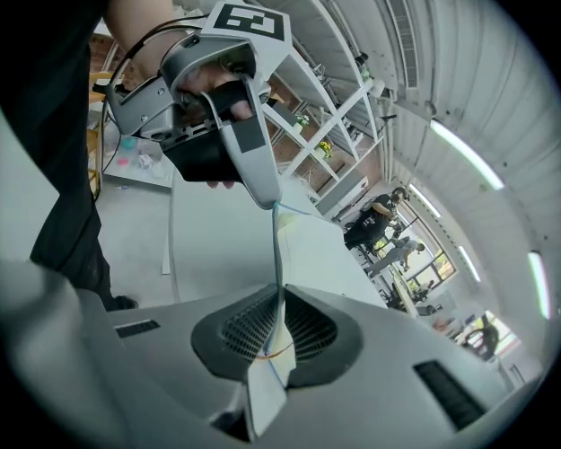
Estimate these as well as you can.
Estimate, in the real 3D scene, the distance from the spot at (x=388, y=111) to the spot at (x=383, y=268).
approx. 330.3 cm

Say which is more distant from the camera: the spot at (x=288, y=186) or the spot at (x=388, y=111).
the spot at (x=388, y=111)

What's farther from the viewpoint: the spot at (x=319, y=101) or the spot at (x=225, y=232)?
the spot at (x=319, y=101)

